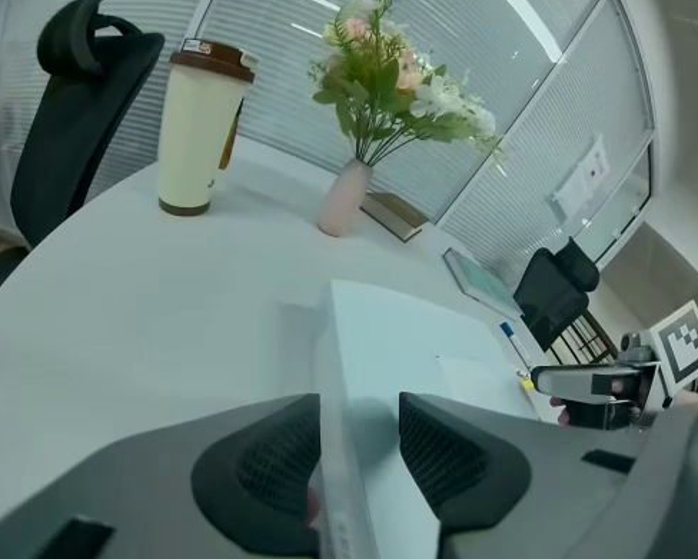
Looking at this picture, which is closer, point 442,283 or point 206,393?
point 206,393

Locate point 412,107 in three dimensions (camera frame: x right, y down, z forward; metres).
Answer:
(0.071, -0.202, 0.211)

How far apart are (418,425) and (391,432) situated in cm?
3.0

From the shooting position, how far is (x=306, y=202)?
1.401 ft

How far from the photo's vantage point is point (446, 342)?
6.14 inches

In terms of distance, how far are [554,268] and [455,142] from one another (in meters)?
0.835

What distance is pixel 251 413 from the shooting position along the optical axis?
6.8 centimetres

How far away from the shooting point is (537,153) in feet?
2.361

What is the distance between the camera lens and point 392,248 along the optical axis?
46.6cm

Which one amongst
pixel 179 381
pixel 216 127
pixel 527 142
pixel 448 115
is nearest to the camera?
pixel 179 381

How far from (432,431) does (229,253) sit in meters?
0.248

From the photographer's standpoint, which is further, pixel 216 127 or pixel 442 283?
pixel 442 283

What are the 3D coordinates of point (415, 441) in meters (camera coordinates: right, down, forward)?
(0.029, 0.072, 0.079)

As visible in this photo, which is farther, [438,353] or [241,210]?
[241,210]

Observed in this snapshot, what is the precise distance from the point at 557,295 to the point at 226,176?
1485 millimetres

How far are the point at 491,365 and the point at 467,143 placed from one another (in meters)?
0.873

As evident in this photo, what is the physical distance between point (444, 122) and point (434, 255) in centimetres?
40.7

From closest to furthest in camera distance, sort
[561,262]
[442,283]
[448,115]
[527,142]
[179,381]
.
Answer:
[179,381]
[448,115]
[442,283]
[527,142]
[561,262]

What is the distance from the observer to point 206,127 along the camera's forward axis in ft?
0.584

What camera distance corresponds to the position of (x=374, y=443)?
0.313 feet

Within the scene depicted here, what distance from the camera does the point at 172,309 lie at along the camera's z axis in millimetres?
154

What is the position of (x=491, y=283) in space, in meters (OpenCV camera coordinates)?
(0.417, 0.010, 0.563)

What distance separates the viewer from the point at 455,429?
0.186 ft
